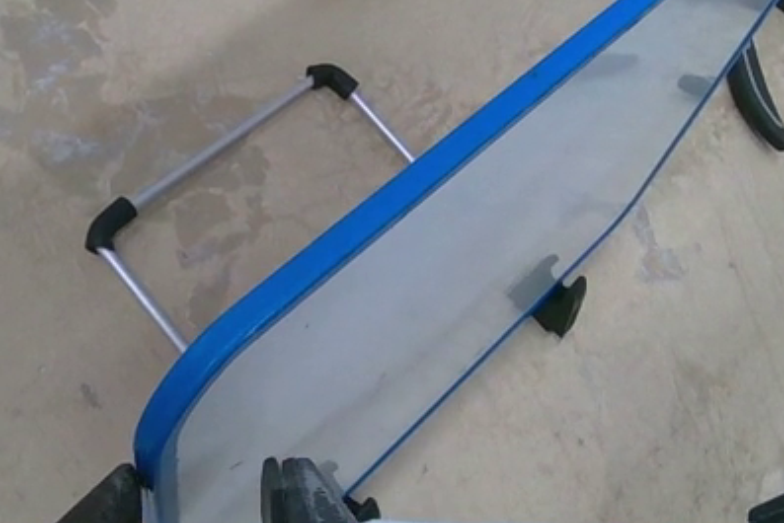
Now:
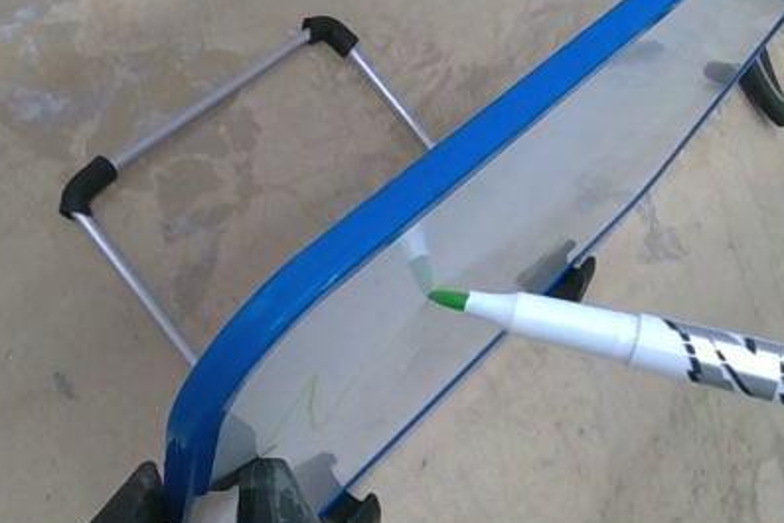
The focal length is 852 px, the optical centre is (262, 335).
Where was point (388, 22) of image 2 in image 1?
[389, 65]
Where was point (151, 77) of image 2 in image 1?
[169, 121]
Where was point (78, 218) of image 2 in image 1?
[101, 252]
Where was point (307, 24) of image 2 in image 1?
[310, 71]
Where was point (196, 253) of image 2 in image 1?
[210, 277]
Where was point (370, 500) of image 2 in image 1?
[369, 504]
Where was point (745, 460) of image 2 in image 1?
[748, 471]
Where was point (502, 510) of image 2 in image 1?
[501, 514]
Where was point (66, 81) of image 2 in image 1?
[93, 127]
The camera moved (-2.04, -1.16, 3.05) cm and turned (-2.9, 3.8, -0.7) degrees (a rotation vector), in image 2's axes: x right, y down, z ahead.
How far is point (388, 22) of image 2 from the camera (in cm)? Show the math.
In image 1: (389, 65)
Lens distortion: small
With the camera's turn undone = (389, 65) rotated by (2.9, -3.8, 0.7) degrees = (337, 20)
Shift in x = 337 − 388 = -51 px
Pixels from centre = 337 − 262 = 75 px
Depth = (focal length × move right − pixels from centre × move ahead) / shift = (852 × (-2.04) − 75 × 3.05) / (-51) = (-1738.08 − 228.75) / (-51) = -1966.83 / (-51) = 38.6 cm
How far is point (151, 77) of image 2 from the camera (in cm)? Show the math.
In image 1: (169, 121)
Lens distortion: small
With the camera's turn undone = (169, 121) rotated by (2.9, -3.8, 0.7) degrees = (113, 71)
Shift in x = 113 − 151 = -38 px
Pixels from centre = 113 − 262 = -149 px
Depth = (focal length × move right − pixels from centre × move ahead) / shift = (852 × (-2.04) − (-149) × 3.05) / (-38) = (-1738.08 − (-454.45)) / (-38) = -1283.63 / (-38) = 33.8 cm
